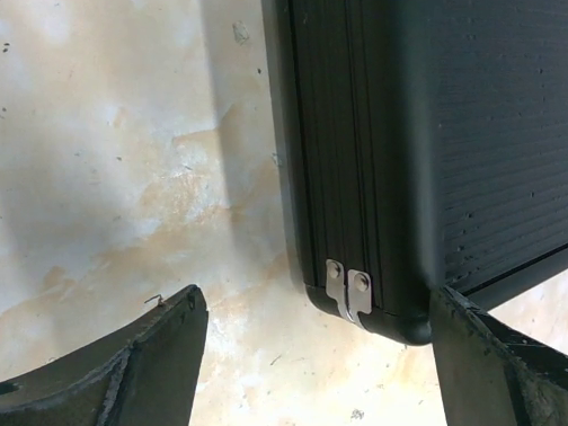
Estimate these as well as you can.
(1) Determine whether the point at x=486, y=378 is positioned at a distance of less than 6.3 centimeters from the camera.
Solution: No
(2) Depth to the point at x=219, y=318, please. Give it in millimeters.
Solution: 181
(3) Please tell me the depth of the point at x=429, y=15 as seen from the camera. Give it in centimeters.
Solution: 13.9
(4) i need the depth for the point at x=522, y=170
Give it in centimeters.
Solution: 17.4
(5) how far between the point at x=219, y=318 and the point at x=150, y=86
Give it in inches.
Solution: 3.3
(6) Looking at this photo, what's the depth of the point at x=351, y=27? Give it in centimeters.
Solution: 14.7
